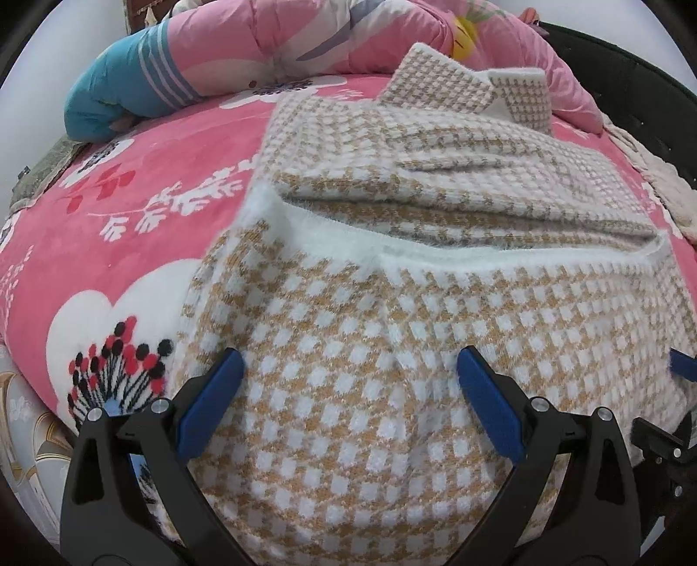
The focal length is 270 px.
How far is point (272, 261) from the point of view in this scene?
0.403 feet

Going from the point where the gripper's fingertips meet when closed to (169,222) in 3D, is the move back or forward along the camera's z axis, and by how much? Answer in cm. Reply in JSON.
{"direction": "forward", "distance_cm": 3.9}

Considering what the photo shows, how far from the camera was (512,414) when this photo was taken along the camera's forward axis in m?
0.063

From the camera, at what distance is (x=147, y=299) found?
12.6 centimetres

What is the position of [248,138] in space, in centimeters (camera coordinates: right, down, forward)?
(-11.1, -15.0, 24.8)

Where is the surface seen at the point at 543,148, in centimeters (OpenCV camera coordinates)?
(16.5, -11.0, 16.5)

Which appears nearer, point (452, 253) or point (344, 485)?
point (344, 485)

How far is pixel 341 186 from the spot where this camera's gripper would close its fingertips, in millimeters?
83

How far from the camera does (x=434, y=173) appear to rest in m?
0.155

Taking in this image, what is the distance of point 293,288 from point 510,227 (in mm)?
125

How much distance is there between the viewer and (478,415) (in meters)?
0.082

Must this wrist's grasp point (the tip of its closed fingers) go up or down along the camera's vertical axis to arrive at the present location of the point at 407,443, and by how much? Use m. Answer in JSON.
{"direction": "down", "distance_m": 0.027}

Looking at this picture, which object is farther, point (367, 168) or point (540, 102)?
point (540, 102)

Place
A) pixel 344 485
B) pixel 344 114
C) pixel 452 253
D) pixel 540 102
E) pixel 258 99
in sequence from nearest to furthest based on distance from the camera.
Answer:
1. pixel 344 485
2. pixel 452 253
3. pixel 344 114
4. pixel 540 102
5. pixel 258 99

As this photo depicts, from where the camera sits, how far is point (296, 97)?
0.221m

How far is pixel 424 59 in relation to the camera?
0.795ft

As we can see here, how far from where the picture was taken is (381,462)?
0.266 ft

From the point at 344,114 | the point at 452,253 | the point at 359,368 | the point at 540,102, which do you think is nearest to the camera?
the point at 359,368

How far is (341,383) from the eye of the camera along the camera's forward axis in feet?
0.326

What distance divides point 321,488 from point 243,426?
3.9cm

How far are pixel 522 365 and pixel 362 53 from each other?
605 mm

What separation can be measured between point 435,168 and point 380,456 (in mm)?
163

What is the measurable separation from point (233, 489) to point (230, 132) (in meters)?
0.341

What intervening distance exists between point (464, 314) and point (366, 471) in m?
0.077

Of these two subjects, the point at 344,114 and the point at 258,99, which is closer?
the point at 344,114

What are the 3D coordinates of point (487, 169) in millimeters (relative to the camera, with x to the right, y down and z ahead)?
(98, -77, 162)

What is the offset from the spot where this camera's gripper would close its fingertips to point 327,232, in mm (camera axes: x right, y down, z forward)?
(-11, -57, 3)
